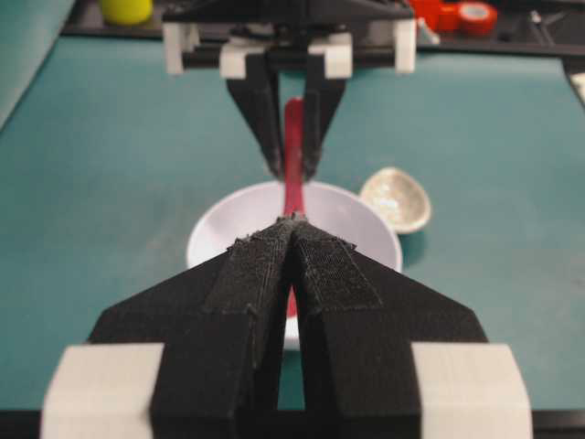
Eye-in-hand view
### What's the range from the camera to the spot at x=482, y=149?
Roughly 15.7 inches.

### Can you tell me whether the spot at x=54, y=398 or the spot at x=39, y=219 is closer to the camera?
I'd say the spot at x=54, y=398.

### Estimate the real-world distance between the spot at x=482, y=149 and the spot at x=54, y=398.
Looks like 14.8 inches.

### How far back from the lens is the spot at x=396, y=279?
The spot at x=396, y=279 sits about 3.9 inches away.

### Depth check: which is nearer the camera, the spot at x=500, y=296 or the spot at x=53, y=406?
It's the spot at x=53, y=406.

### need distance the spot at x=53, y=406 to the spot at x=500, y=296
About 11.1 inches apart.

